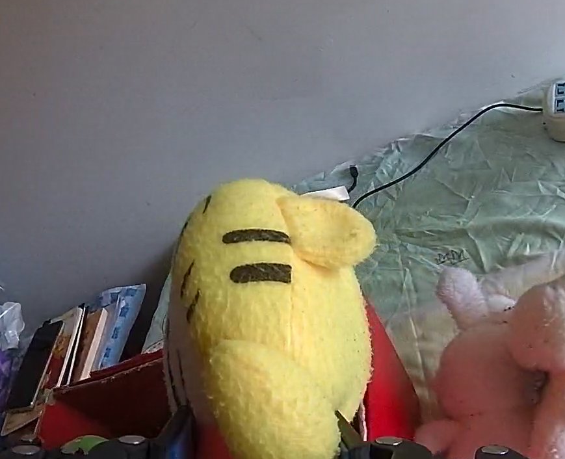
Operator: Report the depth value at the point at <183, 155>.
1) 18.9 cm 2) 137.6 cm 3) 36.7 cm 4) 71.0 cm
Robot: 4
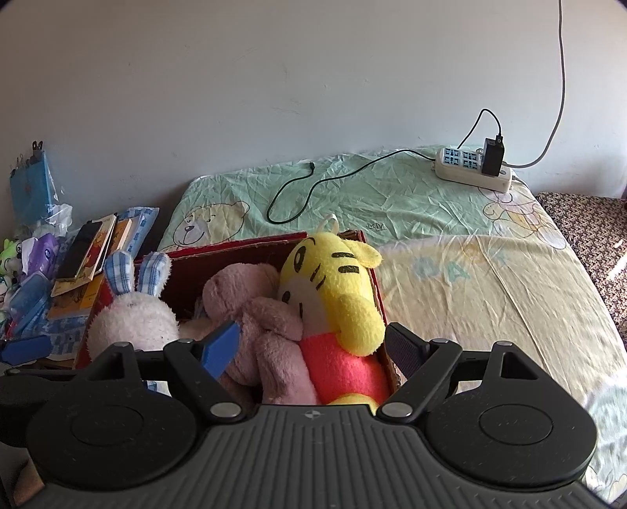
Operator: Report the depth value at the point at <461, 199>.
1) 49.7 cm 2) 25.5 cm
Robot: 1
